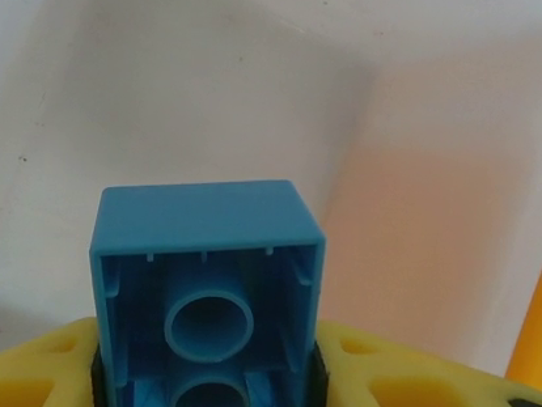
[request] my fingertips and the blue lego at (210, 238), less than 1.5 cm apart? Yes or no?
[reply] No
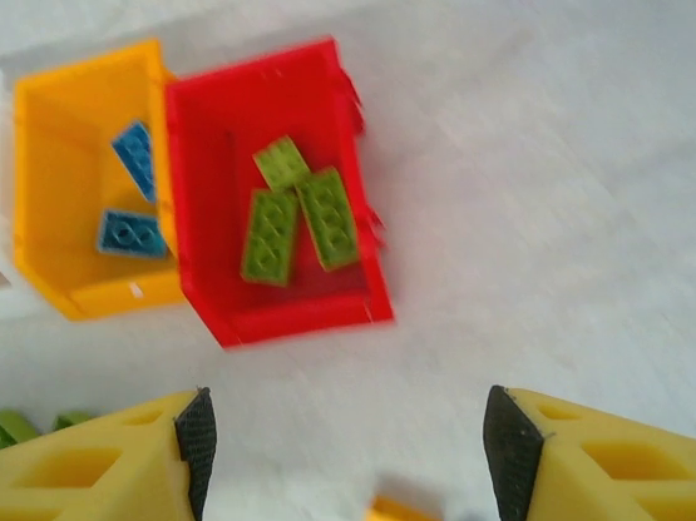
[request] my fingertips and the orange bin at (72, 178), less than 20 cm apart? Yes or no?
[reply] No
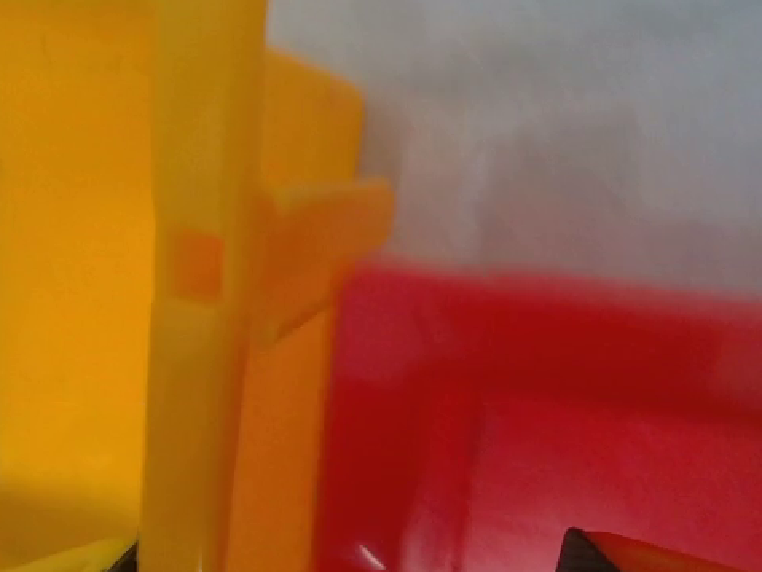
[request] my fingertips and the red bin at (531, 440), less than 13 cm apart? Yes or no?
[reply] Yes
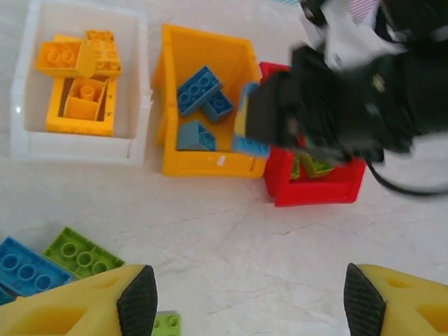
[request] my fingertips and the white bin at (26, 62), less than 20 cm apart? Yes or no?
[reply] No
